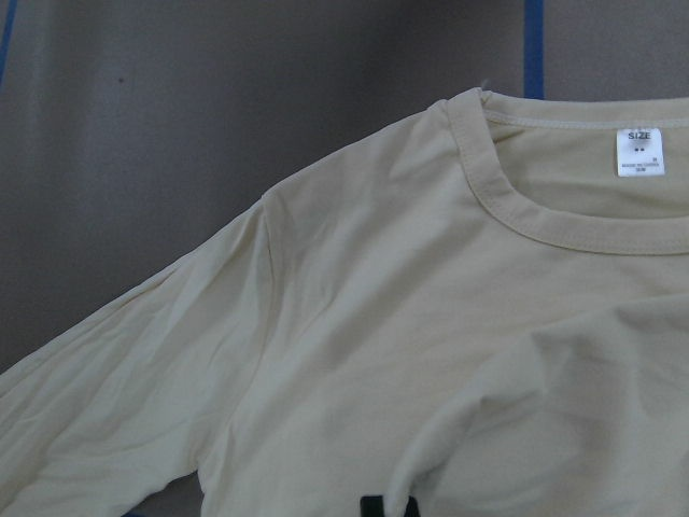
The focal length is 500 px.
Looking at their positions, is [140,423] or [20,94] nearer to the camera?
[140,423]

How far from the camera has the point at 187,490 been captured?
28.2 centimetres

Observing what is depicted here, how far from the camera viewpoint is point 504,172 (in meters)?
0.268

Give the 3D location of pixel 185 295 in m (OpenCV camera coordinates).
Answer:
(-0.098, 0.024, 0.304)

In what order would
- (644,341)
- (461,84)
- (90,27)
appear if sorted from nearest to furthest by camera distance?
(644,341) < (461,84) < (90,27)

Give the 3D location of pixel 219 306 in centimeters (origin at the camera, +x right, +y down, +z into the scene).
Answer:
(-7.6, 3.0, 29.8)

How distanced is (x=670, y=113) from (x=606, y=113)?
0.029m

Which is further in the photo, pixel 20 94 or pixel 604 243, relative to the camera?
pixel 20 94

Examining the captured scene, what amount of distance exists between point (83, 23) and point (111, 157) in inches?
4.72

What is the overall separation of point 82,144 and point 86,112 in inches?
0.98

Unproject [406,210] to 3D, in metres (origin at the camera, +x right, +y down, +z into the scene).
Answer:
(0.034, -0.026, 0.278)

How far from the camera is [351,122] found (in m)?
0.299

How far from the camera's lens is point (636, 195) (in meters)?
0.247

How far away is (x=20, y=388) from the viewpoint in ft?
1.056

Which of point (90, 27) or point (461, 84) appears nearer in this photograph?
point (461, 84)

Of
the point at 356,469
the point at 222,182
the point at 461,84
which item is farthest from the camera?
the point at 222,182

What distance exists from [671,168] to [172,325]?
0.285 metres

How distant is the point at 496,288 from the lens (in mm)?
257

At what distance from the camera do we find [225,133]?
322mm

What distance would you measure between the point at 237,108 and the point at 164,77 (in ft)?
0.217

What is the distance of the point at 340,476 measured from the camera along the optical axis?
0.844 feet

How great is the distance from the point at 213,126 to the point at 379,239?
5.42 inches

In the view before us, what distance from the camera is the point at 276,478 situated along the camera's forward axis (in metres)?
0.266
